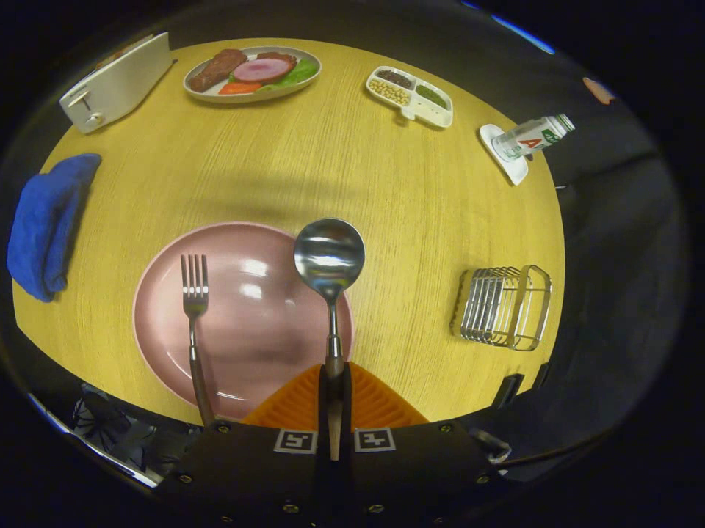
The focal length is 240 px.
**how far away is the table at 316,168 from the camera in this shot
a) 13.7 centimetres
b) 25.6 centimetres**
b) 25.6 centimetres

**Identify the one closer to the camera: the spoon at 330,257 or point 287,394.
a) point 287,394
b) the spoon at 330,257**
a) point 287,394

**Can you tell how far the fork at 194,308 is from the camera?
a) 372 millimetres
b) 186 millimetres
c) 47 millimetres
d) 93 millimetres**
b) 186 millimetres

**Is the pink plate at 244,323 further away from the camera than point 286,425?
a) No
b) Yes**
b) Yes

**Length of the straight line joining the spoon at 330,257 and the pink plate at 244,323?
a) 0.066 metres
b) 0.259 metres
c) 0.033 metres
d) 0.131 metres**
d) 0.131 metres

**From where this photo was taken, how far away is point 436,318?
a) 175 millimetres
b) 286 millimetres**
b) 286 millimetres

